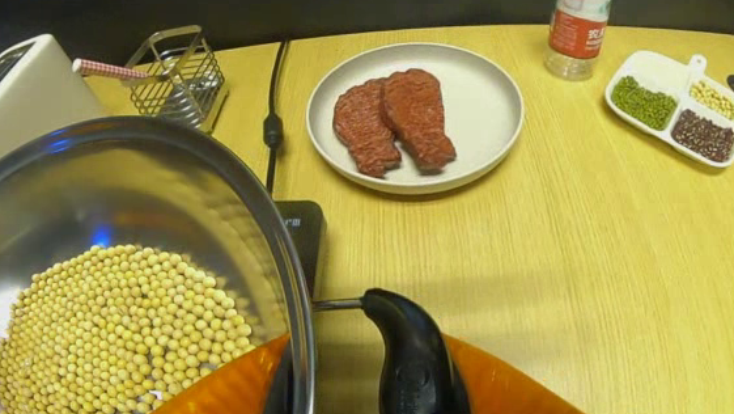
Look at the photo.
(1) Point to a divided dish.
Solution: <681, 108>
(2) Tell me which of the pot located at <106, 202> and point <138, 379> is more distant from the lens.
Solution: the pot located at <106, 202>
